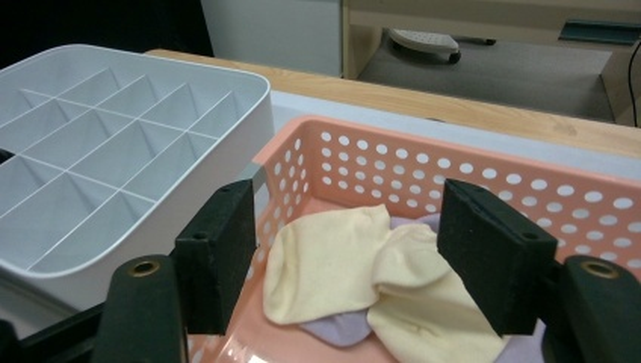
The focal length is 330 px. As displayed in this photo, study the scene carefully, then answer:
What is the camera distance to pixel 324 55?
1.50m

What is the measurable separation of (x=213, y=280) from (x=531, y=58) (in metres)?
2.13

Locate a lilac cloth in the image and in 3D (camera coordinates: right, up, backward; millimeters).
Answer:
[340, 328], at (13, -93, -207)

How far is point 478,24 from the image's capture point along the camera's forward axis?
1229mm

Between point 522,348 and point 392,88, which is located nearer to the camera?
point 522,348

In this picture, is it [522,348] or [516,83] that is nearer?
[522,348]

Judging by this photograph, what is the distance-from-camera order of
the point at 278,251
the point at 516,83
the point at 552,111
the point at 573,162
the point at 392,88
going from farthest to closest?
the point at 516,83 → the point at 552,111 → the point at 392,88 → the point at 573,162 → the point at 278,251

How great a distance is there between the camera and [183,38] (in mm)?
1468

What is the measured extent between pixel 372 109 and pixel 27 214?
0.35 metres

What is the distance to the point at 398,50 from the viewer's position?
187.5 cm

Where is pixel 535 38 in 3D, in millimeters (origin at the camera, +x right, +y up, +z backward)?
(773, 511, -1165)

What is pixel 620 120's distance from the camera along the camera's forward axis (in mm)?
1280

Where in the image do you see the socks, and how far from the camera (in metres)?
(331, 260), 0.234 metres

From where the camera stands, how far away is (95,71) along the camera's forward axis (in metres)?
0.41

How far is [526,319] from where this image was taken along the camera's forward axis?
71 mm

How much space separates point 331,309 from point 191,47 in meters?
1.59

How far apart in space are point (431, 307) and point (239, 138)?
189mm

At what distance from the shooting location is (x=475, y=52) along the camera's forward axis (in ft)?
5.94

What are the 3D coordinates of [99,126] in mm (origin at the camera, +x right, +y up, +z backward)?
(-233, 58, -345)
